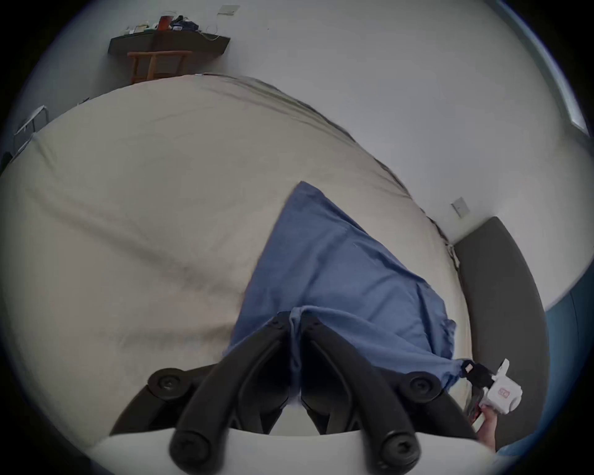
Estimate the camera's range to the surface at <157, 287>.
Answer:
Somewhere near 14.2 centimetres.
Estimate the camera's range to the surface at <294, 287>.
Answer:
Somewhere near 21.7 centimetres.
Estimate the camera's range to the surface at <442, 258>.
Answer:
Somewhere near 75.2 centimetres.
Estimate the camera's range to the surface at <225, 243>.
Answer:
Somewhere near 21.2 centimetres.
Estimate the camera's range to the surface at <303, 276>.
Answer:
Somewhere near 23.4 centimetres.
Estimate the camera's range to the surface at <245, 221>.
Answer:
Somewhere near 24.6 centimetres.
